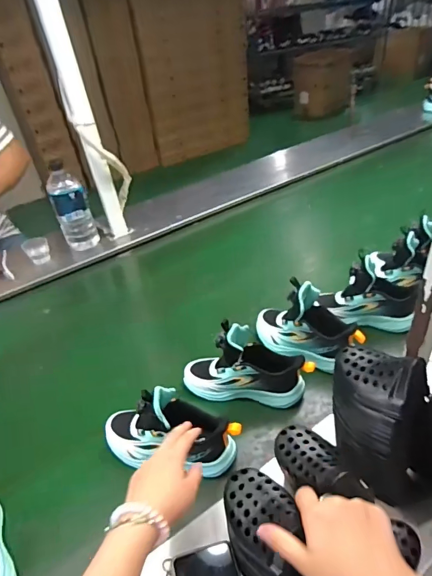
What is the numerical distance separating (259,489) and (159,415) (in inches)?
6.76

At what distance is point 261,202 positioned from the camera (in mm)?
1335

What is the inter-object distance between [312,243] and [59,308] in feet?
2.426

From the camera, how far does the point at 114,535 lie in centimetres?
34.8

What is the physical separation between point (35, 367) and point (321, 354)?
58.7 cm

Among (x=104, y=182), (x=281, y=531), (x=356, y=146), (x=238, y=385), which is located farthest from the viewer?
(x=356, y=146)

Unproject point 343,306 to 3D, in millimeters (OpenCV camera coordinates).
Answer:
(257, 43, 795)

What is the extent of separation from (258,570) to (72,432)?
22.95 inches

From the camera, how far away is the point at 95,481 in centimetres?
83.0

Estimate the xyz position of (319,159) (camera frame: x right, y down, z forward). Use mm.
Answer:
(438, -499, 1775)

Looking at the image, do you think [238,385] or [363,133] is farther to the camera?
[363,133]

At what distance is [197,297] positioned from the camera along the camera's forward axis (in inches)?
40.49

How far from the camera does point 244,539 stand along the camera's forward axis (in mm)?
396

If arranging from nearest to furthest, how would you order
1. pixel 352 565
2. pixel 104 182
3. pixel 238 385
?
pixel 352 565, pixel 238 385, pixel 104 182

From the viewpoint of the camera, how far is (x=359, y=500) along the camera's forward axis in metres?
0.321

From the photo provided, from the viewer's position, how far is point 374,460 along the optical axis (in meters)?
0.465

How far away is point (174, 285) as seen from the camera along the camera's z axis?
107.3 centimetres

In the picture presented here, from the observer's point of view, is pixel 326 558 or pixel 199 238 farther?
pixel 199 238

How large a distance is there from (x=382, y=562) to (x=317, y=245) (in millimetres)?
1068

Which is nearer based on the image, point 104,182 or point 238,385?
point 238,385

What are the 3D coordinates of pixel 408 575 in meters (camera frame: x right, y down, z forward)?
(0.152, 0.225, 0.267)

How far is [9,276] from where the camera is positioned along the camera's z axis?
3.560 feet

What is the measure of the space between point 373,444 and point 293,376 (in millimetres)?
197
